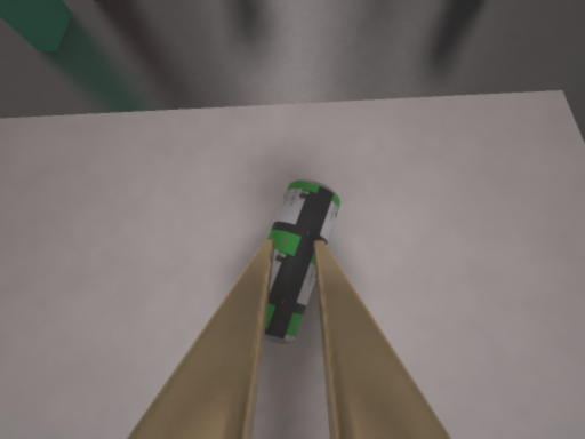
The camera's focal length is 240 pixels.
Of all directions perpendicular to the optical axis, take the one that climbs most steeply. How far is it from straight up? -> about 72°
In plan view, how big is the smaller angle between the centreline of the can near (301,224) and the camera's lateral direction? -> about 70°
